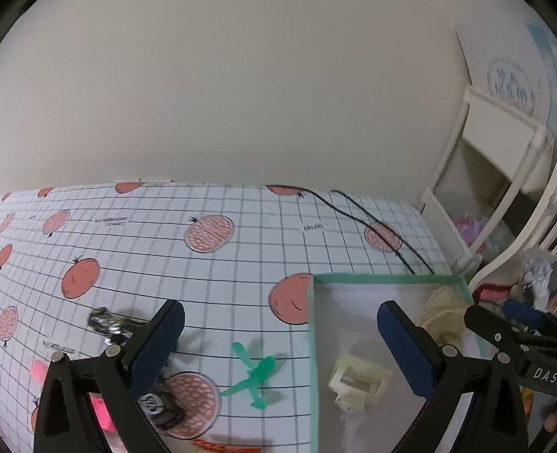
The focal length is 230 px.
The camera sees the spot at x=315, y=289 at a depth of 240 millimetres.
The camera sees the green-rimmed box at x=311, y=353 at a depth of 181 millimetres.
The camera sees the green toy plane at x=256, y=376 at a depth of 169 millimetres.
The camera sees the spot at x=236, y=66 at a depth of 307 millimetres.
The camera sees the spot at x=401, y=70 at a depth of 295 millimetres.
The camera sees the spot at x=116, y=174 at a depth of 420 millimetres.
